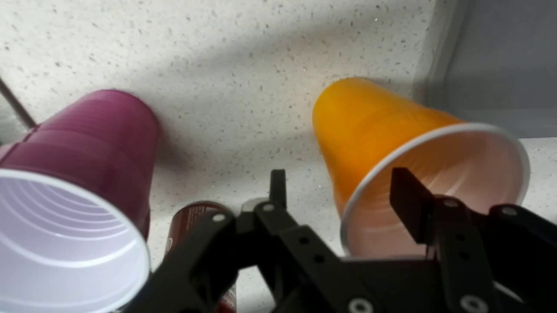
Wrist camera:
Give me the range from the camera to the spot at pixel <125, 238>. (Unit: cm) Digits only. 18.2
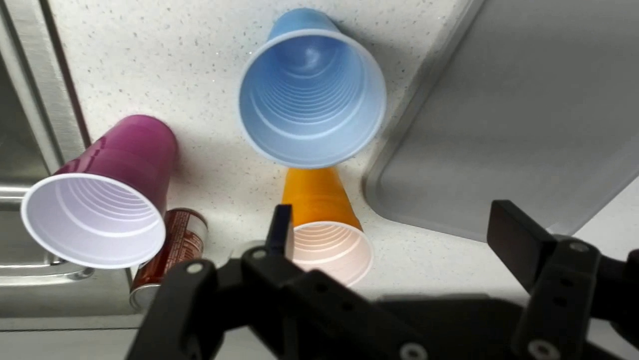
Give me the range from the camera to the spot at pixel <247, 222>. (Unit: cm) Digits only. 43.4
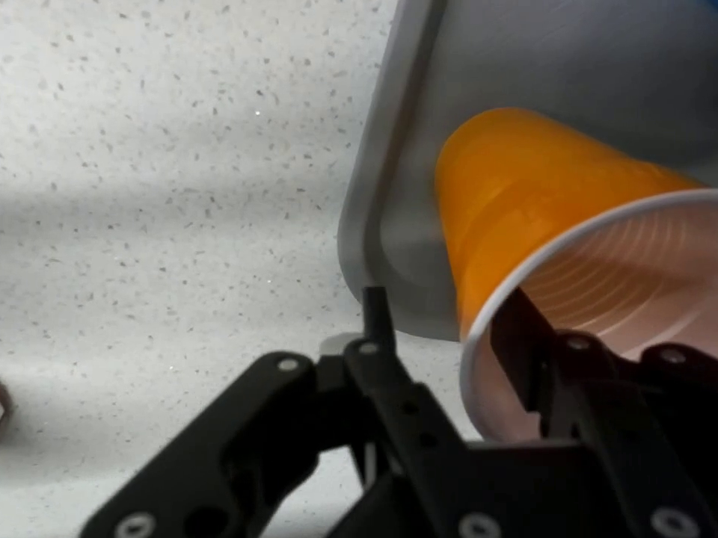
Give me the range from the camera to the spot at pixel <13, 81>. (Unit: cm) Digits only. 19.9
